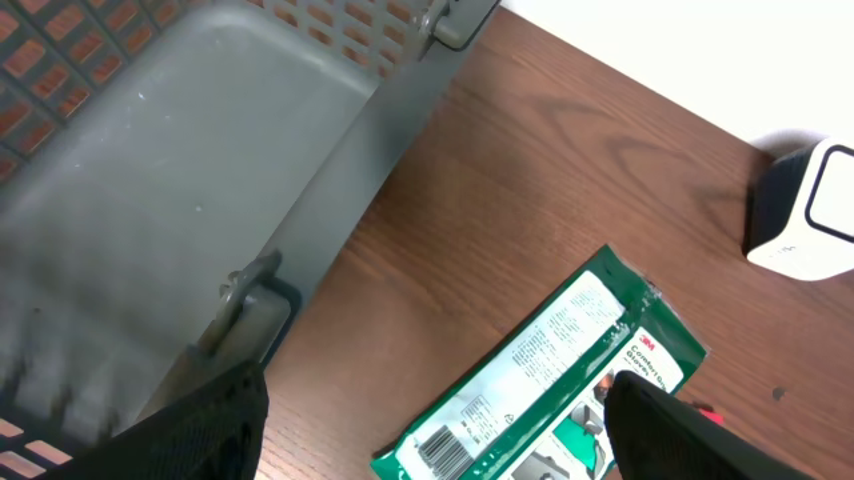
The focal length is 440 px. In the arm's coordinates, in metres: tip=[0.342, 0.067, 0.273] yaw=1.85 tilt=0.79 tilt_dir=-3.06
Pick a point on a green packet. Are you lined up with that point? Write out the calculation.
Green packet: pixel (514, 424)
Spot straight below the gripper: (360, 384)
Gap right in the image ~ 0.126 m
Gap up in the image ~ -0.031 m
Image right, in the arm's axes = (cos(yaw), sin(yaw)) = (cos(1.85), sin(1.85)) = (-0.276, 0.961)
Image up, in the arm's axes = (-sin(yaw), cos(yaw)) = (-0.961, -0.276)
Move = gap right * image right + gap up * image up = 0.126 * (-0.276, 0.961) + (-0.031) * (-0.961, -0.276) = (-0.005, 0.130) m
New position = tip + move = (0.342, 0.067) + (-0.005, 0.130) = (0.337, 0.197) m
Distance to move = sqrt((-0.005)**2 + 0.130**2) = 0.130 m
Lined up (within 0.02 m)? 0.130 >= 0.02, so no
